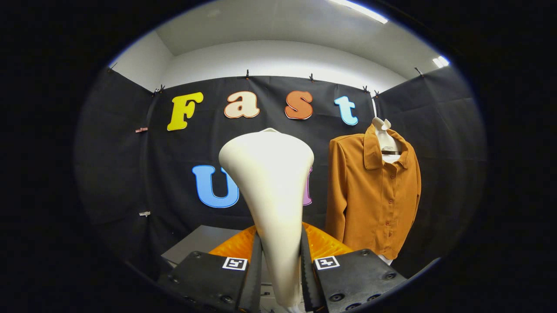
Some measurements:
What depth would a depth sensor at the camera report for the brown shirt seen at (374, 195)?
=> Approximately 35.8 centimetres.
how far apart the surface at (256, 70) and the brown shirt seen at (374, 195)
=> ~119.7 centimetres
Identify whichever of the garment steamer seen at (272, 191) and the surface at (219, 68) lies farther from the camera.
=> The surface at (219, 68) is deeper.
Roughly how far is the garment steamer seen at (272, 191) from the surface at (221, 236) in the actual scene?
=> About 48.1 centimetres, straight-line.
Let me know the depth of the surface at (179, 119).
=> Roughly 75.9 centimetres from the viewpoint.
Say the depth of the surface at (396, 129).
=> The surface at (396, 129) sits about 84.8 centimetres away.
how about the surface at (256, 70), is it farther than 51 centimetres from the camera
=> Yes.
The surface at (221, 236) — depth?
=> 42.8 centimetres, roughly.
